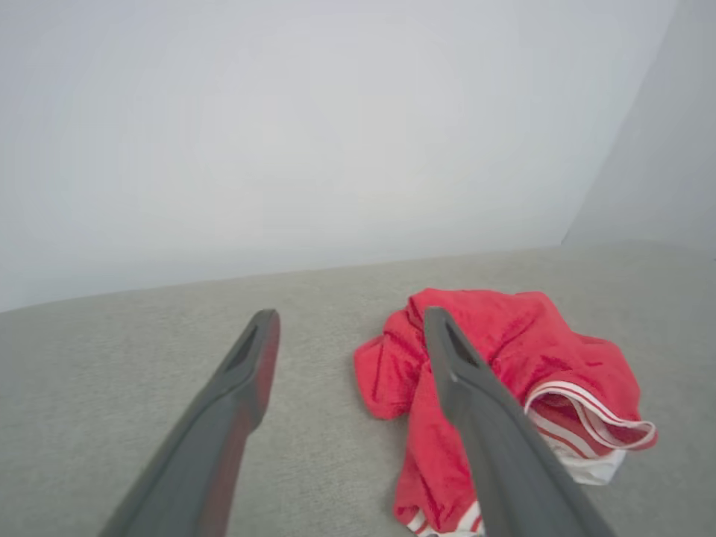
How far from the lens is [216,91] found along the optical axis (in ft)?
1.506

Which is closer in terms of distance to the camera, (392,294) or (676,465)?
(676,465)

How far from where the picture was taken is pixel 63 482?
247 mm

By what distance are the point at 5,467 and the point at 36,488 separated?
1.44 inches

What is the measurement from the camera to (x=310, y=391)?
12.42 inches

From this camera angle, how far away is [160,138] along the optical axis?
0.472 metres

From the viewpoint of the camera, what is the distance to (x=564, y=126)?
2.080ft

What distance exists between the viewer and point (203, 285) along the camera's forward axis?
445 millimetres

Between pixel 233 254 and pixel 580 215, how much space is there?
784mm

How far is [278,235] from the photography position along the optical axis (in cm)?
60.9

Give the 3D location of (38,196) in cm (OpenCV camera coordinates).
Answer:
(-42.1, -9.5, 47.0)

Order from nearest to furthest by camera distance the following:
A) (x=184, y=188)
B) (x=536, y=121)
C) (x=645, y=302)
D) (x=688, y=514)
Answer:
(x=688, y=514)
(x=645, y=302)
(x=184, y=188)
(x=536, y=121)

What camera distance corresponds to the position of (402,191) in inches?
24.63

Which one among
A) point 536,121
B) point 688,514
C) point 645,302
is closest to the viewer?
point 688,514

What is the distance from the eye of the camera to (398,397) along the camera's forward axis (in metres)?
0.290

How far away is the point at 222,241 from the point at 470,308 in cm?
42.7

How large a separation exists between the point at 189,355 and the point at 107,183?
0.299m

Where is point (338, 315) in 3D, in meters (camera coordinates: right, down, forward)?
(-0.022, 0.052, 0.400)

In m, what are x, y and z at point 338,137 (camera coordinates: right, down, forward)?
(-0.028, -0.190, 0.539)

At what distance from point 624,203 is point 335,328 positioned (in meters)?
0.868

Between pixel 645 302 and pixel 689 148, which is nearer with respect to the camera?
pixel 645 302

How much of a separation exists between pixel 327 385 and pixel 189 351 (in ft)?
0.461

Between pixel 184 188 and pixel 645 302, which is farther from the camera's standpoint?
pixel 184 188
